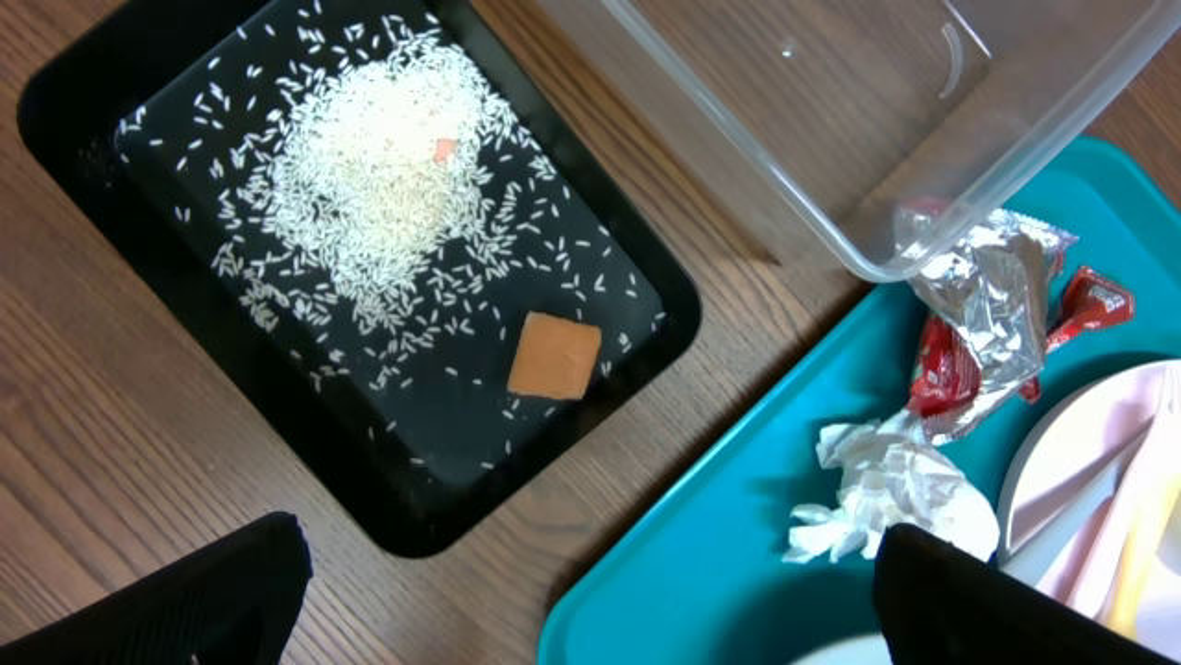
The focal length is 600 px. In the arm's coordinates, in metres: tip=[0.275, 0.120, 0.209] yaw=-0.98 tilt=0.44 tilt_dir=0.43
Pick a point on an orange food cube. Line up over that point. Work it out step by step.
Orange food cube: at (560, 342)
Going straight down, the gripper lands at: (559, 394)
Offset right in the image ≈ 0.000 m
Offset up in the image ≈ 0.024 m
Image right, in the arm's axes = (cos(yaw), sin(yaw)) = (cos(-0.98), sin(-0.98)) = (0.557, -0.830)
Image up, in the arm's axes = (-sin(yaw), cos(yaw)) = (0.830, 0.557)
Move = offset right · image right + offset up · image up = 0.000 · (0.557, -0.830) + 0.024 · (0.830, 0.557) = (0.020, 0.013) m
Goal = tip + move = (0.275, 0.120) + (0.020, 0.013) = (0.295, 0.133) m
Distance to move = √(0.020² + 0.013²) = 0.024 m
Lined up before moving (within 0.02 m)? 0.024 ≥ 0.02, so no
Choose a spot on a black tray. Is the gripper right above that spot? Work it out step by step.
Black tray: at (157, 36)
Going straight down, the gripper lands at: (559, 394)
Offset right in the image ≈ -0.185 m
Offset up in the image ≈ 0.162 m
Image right, in the arm's axes = (cos(yaw), sin(yaw)) = (cos(-0.98), sin(-0.98)) = (0.557, -0.830)
Image up, in the arm's axes = (-sin(yaw), cos(yaw)) = (0.830, 0.557)
Move = offset right · image right + offset up · image up = -0.185 · (0.557, -0.830) + 0.162 · (0.830, 0.557) = (0.031, 0.244) m
Goal = tip + move = (0.275, 0.120) + (0.031, 0.244) = (0.306, 0.364) m
Distance to move = √(0.031² + 0.244²) = 0.246 m
Lined up (within 0.02 m)? 0.246 ≥ 0.02, so no
